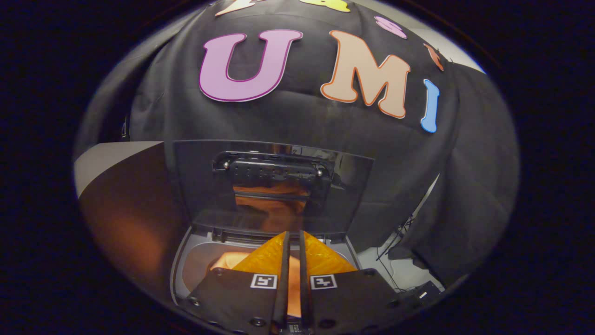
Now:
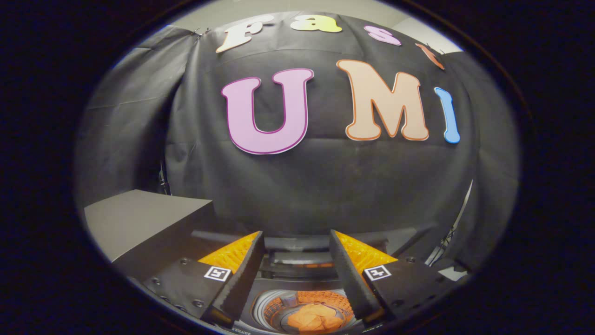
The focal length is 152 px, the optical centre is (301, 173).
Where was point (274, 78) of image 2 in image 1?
[261, 35]
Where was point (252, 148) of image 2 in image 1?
[218, 95]
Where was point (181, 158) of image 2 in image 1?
[146, 107]
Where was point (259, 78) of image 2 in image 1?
[245, 34]
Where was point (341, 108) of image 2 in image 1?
[321, 68]
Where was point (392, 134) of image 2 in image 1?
[368, 103]
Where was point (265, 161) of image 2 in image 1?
[230, 109]
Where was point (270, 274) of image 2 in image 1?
[220, 235]
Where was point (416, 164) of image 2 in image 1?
[386, 138]
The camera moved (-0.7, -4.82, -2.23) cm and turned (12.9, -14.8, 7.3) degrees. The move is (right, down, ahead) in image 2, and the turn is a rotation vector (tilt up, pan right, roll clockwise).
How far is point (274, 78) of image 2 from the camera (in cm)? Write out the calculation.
Match in image 1: (261, 35)
Lens distortion: too large to triangulate
Depth by eye ≈ 36.2 cm
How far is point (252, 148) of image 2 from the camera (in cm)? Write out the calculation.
Match in image 1: (218, 95)
Lens distortion: too large to triangulate
Depth by eye ≈ 45.0 cm
